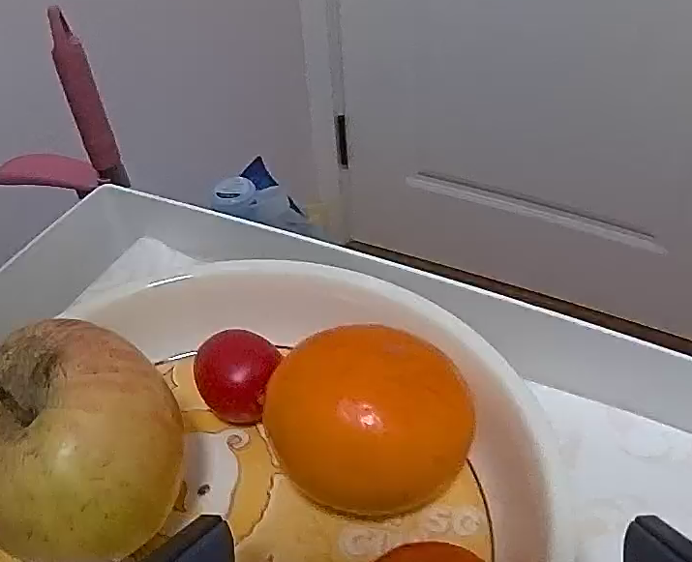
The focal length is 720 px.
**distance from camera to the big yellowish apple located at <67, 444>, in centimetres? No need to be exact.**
17

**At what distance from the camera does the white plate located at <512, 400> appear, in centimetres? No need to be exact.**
21

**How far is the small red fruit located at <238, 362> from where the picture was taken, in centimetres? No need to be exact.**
23

